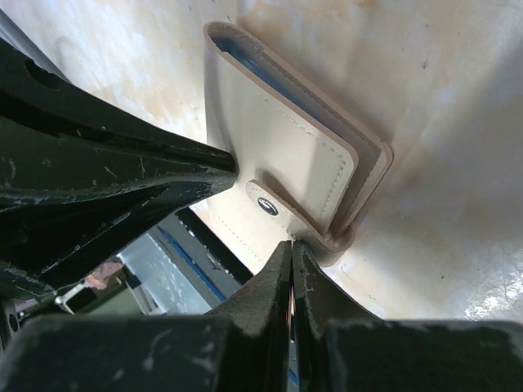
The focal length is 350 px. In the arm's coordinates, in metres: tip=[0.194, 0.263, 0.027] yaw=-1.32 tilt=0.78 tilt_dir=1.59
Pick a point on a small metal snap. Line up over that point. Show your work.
Small metal snap: pixel (267, 206)
Spot straight below the gripper: (318, 227)
Error right in the picture ≈ -0.011 m
Error up in the picture ≈ 0.018 m
Picture right, in the arm's axes = (cos(yaw), sin(yaw)) = (cos(-1.32), sin(-1.32)) = (0.248, -0.969)
Picture up, in the arm's axes = (-sin(yaw), cos(yaw)) = (0.969, 0.248)
Move = error right × picture right + error up × picture up = -0.011 × (0.248, -0.969) + 0.018 × (0.969, 0.248) = (0.015, 0.015) m
New position = tip + move = (0.194, 0.263) + (0.015, 0.015) = (0.209, 0.278) m
Distance to move = √(0.015² + 0.015²) = 0.021 m
Lined up already (within 0.02 m)? 0.021 ≥ 0.02, so no
